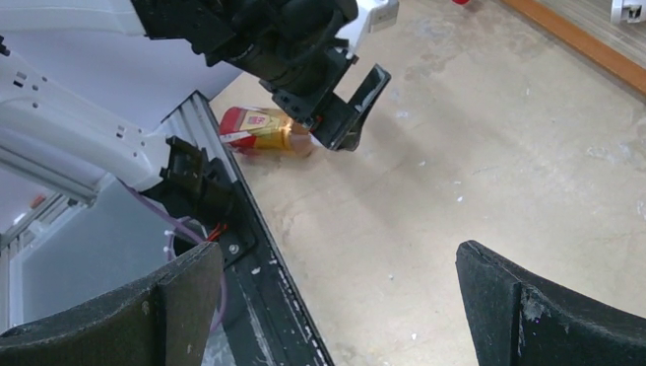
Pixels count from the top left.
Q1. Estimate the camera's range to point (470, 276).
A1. 132 millimetres

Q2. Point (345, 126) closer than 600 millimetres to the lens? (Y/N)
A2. Y

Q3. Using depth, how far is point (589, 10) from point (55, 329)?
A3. 620 millimetres

